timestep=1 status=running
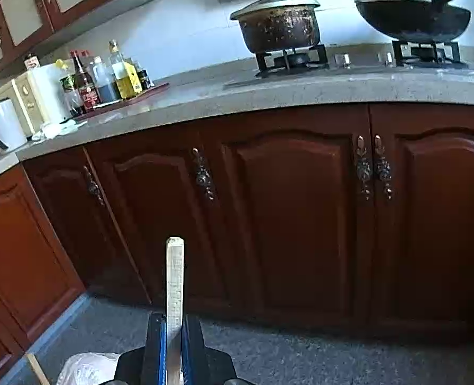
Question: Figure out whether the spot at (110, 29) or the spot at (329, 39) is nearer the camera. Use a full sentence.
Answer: Checking the spot at (329, 39) against the spot at (110, 29), the one with less depth is the spot at (329, 39).

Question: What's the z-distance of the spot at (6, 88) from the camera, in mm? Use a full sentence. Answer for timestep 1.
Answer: The estimated depth of the spot at (6, 88) from the camera is 1111 mm.

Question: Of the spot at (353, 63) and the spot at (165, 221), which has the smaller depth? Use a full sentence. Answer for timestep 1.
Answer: In the depth comparison of the spot at (353, 63) and the spot at (165, 221), the closer one is the spot at (353, 63).

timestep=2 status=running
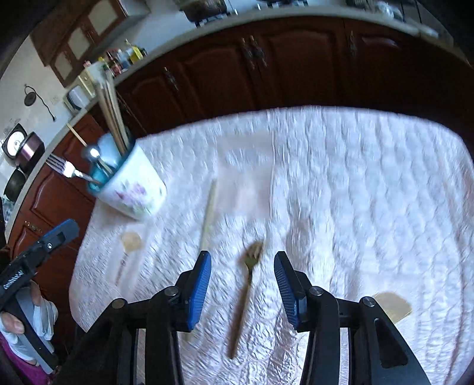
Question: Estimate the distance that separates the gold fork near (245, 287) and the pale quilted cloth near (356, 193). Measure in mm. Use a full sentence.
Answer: The gold fork near (245, 287) and the pale quilted cloth near (356, 193) sit about 180 mm from each other.

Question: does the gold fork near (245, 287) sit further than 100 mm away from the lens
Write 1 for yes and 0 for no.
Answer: 1

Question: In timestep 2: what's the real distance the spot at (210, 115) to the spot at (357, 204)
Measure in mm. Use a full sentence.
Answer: The distance from the spot at (210, 115) to the spot at (357, 204) is 893 mm.

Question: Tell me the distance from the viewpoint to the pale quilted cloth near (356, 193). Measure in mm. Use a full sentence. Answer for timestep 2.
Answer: The pale quilted cloth near (356, 193) has a depth from the camera of 201 mm.

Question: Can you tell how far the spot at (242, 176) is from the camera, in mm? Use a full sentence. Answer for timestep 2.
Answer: Relative to the camera, the spot at (242, 176) sits at a depth of 274 mm.

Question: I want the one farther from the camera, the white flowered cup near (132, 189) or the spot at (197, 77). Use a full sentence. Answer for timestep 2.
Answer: Of the pair the white flowered cup near (132, 189) and the spot at (197, 77), the one farther out is the spot at (197, 77).

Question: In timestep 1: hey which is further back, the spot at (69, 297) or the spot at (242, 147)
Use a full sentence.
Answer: From the camera's viewpoint, the farther of the spot at (69, 297) and the spot at (242, 147) is the spot at (69, 297).

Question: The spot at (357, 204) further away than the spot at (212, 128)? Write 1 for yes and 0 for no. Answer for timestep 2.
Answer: 0

